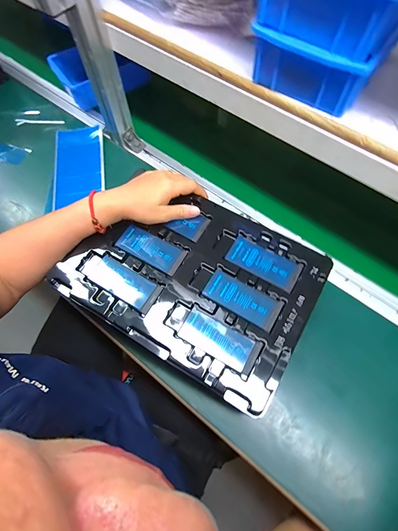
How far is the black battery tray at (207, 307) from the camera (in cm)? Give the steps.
Opposite edges: (56, 264), (282, 377)
Real span ≈ 35.1 cm
Span in pixels = √((282 - 56)² + (377 - 264)²) = 253 px
Focal length ≈ 300 px
Distance = focal length · real span / span in pixels = 300 · 35.1 / 253 = 41.6 cm
